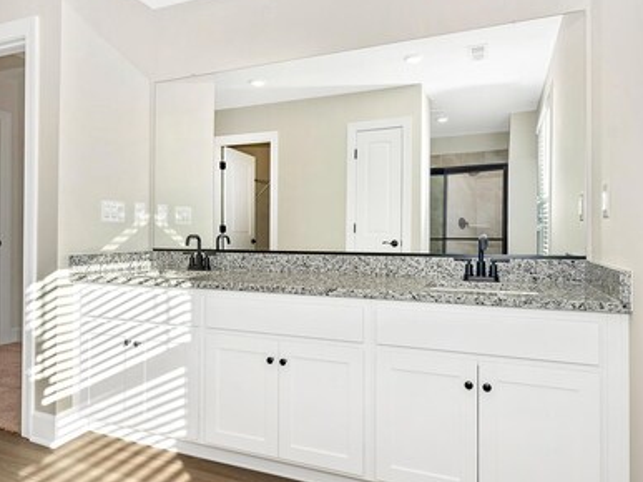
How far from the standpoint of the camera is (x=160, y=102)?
2893 mm

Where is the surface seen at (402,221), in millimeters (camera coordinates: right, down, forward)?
(413, -100, 2318)

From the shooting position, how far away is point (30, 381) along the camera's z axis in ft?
8.06

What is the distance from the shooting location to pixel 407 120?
2.33 meters

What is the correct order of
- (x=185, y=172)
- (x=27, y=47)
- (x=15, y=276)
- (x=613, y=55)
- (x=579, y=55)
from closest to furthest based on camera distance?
1. (x=613, y=55)
2. (x=579, y=55)
3. (x=27, y=47)
4. (x=185, y=172)
5. (x=15, y=276)

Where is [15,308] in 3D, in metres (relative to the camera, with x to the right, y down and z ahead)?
(-2.83, 0.62, 4.35)

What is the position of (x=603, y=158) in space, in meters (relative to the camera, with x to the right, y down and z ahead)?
(1.09, -0.32, 1.75)

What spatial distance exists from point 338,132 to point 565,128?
43.4 inches

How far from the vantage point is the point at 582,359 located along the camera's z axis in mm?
1513

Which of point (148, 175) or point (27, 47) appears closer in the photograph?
point (27, 47)

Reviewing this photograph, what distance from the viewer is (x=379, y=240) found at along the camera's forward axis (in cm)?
236

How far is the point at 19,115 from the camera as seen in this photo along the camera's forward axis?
430 cm

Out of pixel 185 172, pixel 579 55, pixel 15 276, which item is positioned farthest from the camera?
pixel 15 276

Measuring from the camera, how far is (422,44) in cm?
219

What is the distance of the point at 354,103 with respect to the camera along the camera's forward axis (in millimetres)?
2432

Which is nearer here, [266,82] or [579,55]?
[579,55]

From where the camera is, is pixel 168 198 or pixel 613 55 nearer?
pixel 613 55

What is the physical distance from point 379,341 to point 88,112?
1.98 meters

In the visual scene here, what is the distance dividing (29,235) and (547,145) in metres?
2.59

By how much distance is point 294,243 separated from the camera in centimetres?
255

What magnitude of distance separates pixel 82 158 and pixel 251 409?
1.58 metres

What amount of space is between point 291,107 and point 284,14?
502 mm

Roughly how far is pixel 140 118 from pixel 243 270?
1.16 m
